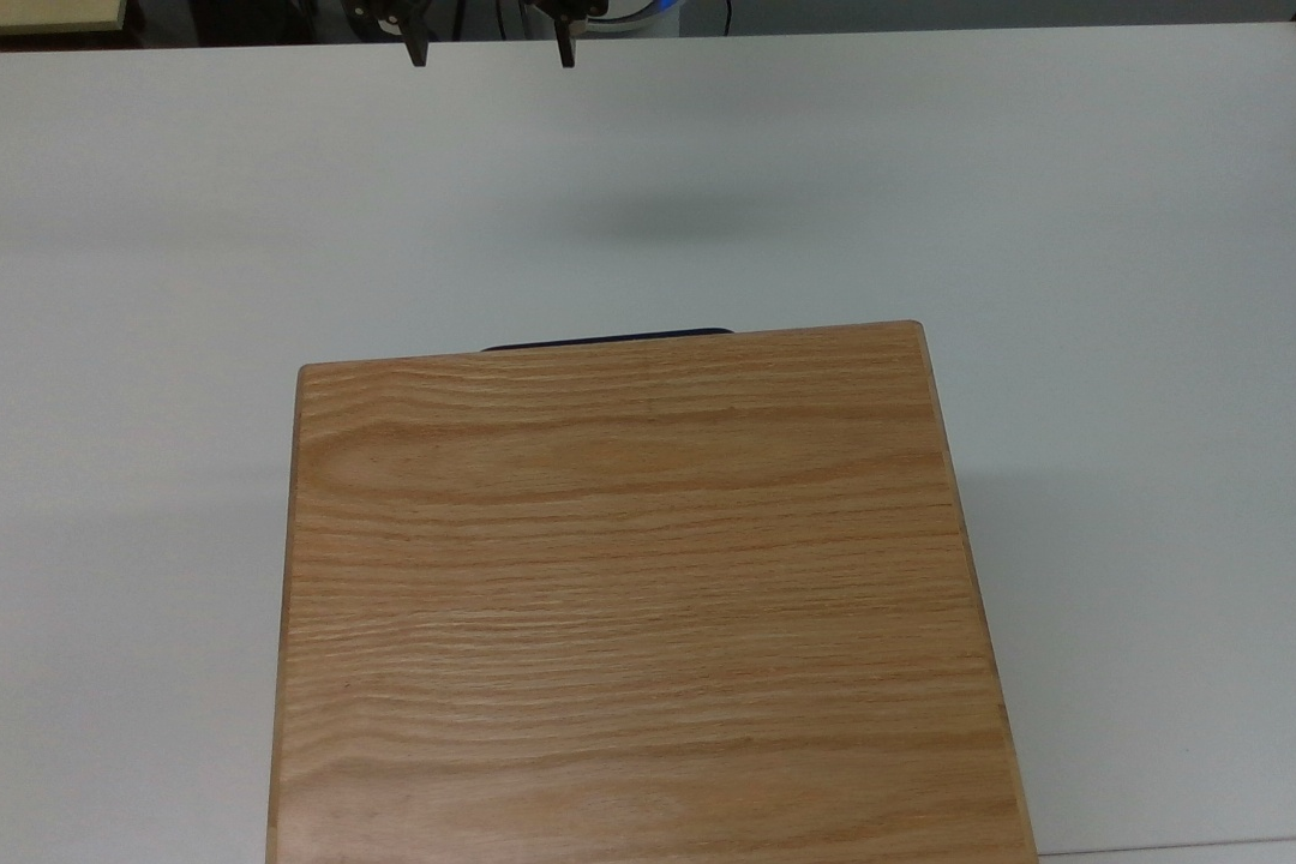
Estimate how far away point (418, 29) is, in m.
0.65
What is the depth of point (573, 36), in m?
0.64
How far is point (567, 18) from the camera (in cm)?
62.2
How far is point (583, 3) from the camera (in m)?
0.61
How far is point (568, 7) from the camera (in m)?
0.62
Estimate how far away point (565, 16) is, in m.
0.62
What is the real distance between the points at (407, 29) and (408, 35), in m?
0.005
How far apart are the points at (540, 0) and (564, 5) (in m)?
0.01
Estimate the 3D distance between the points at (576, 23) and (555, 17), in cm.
1.8
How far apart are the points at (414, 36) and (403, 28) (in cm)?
1.2
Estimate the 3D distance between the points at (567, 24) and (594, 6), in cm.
2.8
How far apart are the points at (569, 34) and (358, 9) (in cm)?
12.2
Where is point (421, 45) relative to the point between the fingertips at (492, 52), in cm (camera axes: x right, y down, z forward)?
-4.2, -0.2, -0.7
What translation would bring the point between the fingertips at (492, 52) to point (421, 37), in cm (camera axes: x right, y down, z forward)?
-4.2, -0.6, -0.7
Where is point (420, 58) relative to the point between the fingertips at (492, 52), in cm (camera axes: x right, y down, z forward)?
-4.3, 0.6, -0.6
